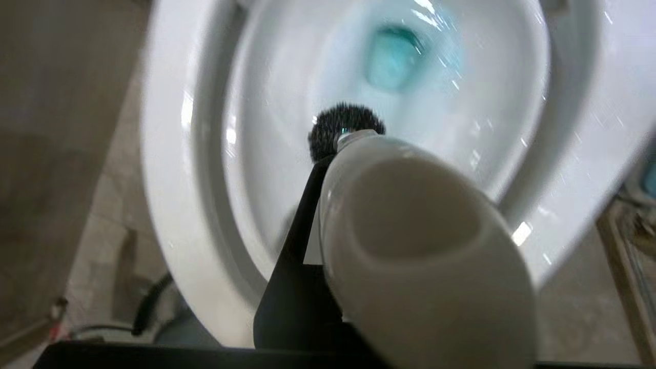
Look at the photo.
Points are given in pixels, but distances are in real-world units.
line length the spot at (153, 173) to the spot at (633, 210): 73.6cm
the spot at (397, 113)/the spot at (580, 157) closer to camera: the spot at (580, 157)
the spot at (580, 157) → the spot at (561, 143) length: 1.7cm
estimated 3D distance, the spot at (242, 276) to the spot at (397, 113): 26.4cm
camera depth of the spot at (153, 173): 26.6cm
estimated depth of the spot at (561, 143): 24.6cm
